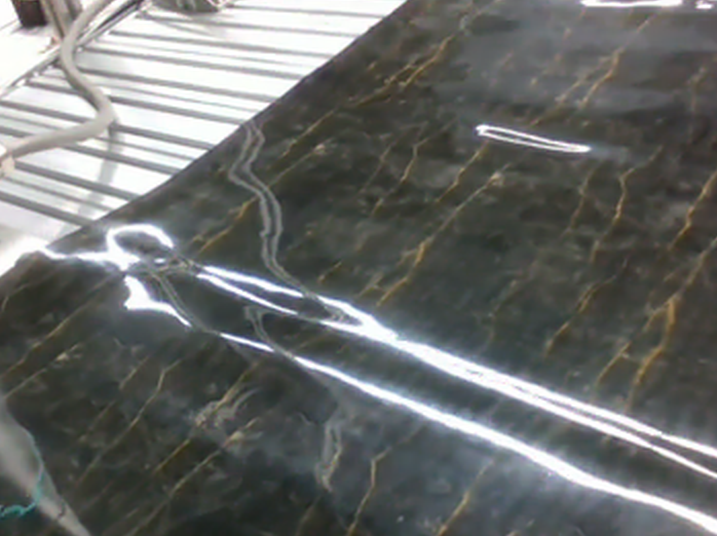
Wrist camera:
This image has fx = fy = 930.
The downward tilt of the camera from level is 34 degrees.
